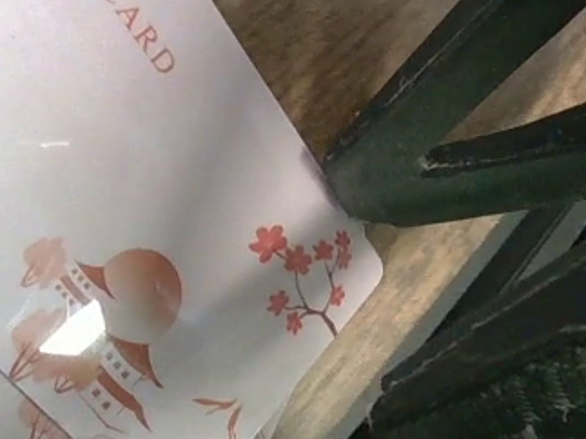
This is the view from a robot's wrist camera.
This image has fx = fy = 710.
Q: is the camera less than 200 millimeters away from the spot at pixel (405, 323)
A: yes
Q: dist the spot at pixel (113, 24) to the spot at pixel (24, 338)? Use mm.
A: Straight line: 42 millimeters.
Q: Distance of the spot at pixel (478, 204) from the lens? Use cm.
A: Somewhere near 11.3 centimeters.
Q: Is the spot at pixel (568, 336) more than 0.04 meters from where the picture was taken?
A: yes
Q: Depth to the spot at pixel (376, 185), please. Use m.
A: Maybe 0.110 meters.
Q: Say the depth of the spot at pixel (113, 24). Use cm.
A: It's roughly 9.4 centimeters from the lens.
